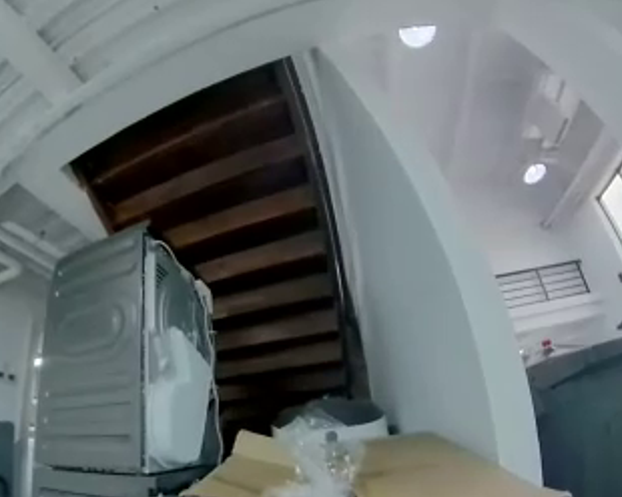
Input: Estimate how far from the lens point 390,101 is. Give it in cm.
Output: The depth is 105.8 cm.
Input: How far from point 362,203 is point 390,101, in cm?
Output: Close to 53.0 cm.
Input: Of point 193,161 and point 382,117, which is a longer way from the camera?
Output: I'd go with point 193,161.
Input: Is it point 125,421 or point 301,441 that's closer to the camera?
Output: point 301,441
Input: I'd like the distance from the camera to point 213,207. Give it in cm.
Output: Somewhere near 178.1 cm.
Input: How far away from the viewer does point 362,203 sit, in cm?
Output: The camera is 151.2 cm from point 362,203.
